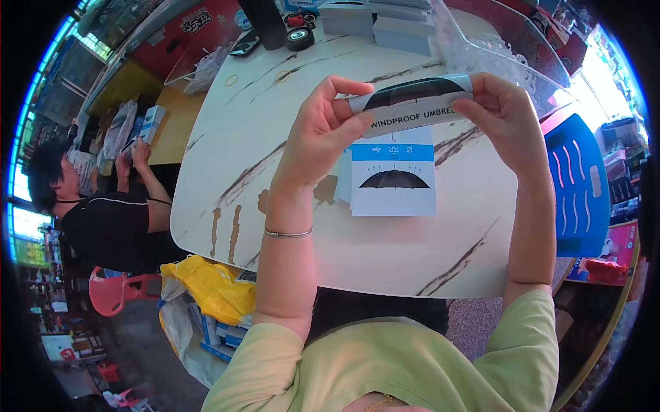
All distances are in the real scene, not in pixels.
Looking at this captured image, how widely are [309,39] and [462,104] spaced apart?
0.40 metres

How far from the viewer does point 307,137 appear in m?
0.18

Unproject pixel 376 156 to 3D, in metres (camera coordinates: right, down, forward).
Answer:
(0.063, -0.073, 0.292)

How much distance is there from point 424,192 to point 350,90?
0.573ft

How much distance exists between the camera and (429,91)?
0.16 metres

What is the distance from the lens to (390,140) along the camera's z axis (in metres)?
0.29

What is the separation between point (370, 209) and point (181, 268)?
0.33m

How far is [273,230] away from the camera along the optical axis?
0.23m

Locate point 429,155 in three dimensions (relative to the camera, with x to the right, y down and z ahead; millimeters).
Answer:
(143, -77, 280)

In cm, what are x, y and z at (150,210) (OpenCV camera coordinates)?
(-52.3, 0.8, 44.0)

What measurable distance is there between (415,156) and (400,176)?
0.04 metres

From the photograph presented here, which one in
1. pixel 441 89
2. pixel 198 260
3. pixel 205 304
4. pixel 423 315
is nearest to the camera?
pixel 441 89

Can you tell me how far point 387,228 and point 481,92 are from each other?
21.8 cm

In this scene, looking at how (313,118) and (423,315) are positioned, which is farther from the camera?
(423,315)

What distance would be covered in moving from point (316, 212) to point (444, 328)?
390 millimetres

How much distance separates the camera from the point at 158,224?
1.516 feet

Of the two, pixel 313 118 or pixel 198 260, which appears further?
pixel 198 260

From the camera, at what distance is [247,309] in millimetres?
291

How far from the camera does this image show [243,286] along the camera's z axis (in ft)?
1.02

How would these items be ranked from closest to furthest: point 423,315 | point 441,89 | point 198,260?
point 441,89 < point 198,260 < point 423,315

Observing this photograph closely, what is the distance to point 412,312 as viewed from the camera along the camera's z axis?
14.50 inches

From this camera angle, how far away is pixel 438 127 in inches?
12.19
